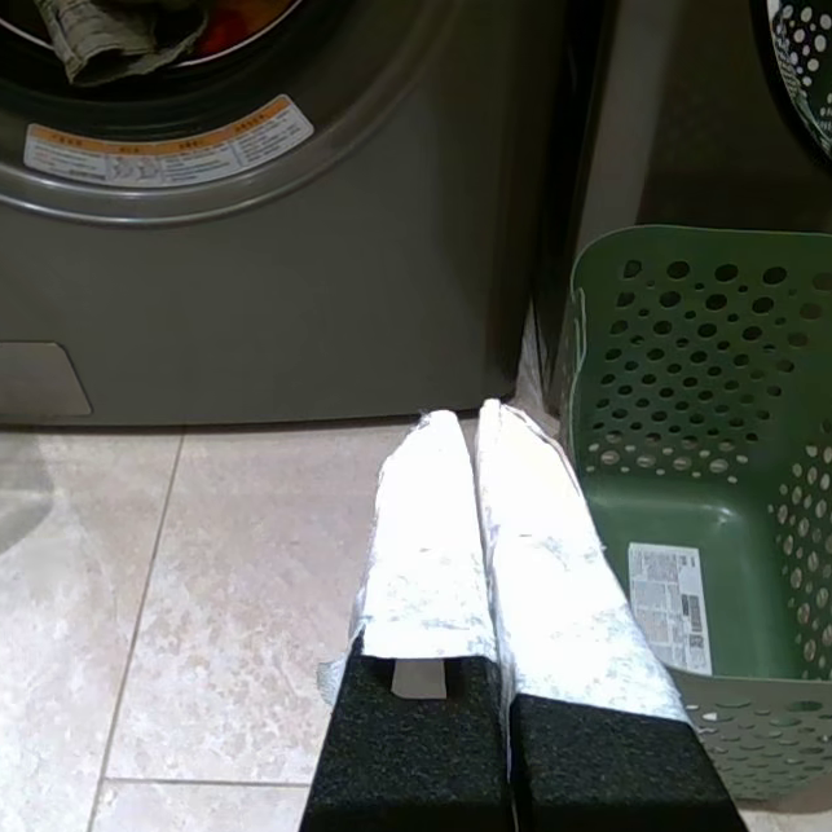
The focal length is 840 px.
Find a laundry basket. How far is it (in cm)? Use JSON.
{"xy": [831, 564], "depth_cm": 71.9}
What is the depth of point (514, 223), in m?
0.743
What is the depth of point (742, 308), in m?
0.703
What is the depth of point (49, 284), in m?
0.759
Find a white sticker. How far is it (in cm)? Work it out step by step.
Pixel: (170, 163)
Opposite edges: (25, 165), (313, 131)
Size in pixels = √((313 - 25)² + (165 - 131)²) = 290 px
Real size ≈ 24.2 cm
Distance = focal length · real size / size in pixels = 840 · 24.2 / 290 = 70.1 cm
